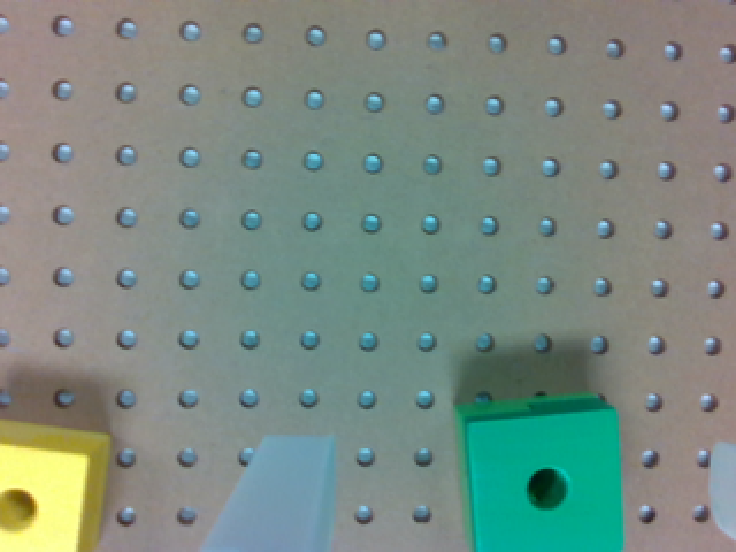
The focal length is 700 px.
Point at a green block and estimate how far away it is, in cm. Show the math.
Location: (541, 456)
Edges: (463, 483), (619, 471)
Apparent size = sqrt((619 - 463)**2 + (483 - 471)**2) = 156 px
Actual size ~ 6.2 cm
Distance from the camera = focal length * actual size / apparent size = 700 * 6.2 / 156 = 27.8 cm
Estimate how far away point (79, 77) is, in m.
0.287
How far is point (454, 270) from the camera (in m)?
0.303
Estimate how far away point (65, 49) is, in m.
0.286
